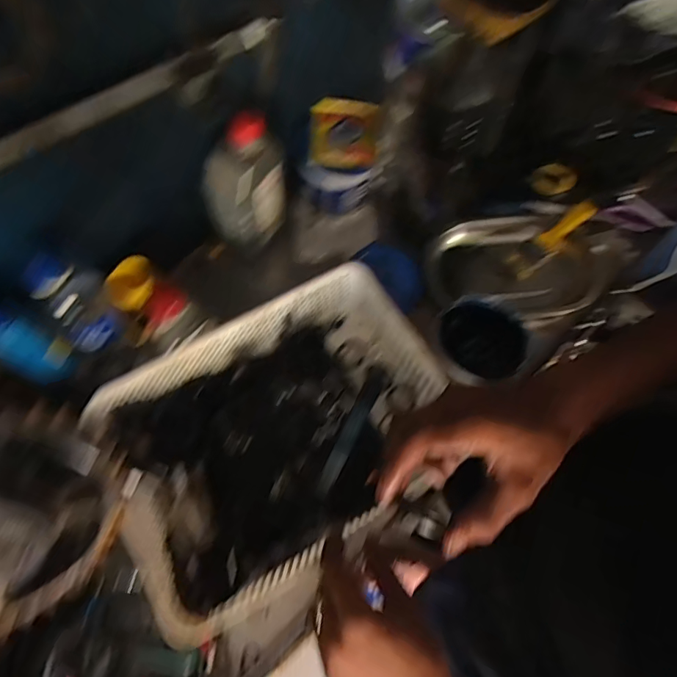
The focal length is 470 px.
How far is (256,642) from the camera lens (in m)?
0.445

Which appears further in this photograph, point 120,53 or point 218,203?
point 218,203

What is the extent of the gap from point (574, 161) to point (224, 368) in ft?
1.854

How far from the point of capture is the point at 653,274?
0.893m

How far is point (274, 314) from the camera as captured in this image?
53.0cm

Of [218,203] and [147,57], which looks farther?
[218,203]

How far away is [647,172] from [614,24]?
0.859ft

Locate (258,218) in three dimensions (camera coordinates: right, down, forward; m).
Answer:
(-0.097, -0.146, 0.564)

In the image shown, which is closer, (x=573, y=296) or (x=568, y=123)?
(x=573, y=296)

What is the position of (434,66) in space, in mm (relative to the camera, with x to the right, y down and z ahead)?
(98, -279, 477)

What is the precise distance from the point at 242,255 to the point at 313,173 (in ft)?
0.457

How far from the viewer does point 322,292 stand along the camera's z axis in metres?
0.537

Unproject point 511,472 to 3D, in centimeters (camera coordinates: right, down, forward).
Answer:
(11.4, 8.9, 30.8)

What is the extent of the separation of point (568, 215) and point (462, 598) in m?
0.494

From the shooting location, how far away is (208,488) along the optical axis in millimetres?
495

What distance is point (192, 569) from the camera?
1.482 ft

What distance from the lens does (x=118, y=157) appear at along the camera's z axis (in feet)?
1.484

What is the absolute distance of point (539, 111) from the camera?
64.3 centimetres

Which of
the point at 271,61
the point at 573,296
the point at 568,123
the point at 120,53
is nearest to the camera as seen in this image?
the point at 120,53

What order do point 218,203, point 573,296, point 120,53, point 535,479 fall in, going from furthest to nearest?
point 573,296 → point 218,203 → point 120,53 → point 535,479

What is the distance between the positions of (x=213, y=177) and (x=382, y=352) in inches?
10.79

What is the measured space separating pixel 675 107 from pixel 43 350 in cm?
86.4

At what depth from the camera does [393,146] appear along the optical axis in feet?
2.122
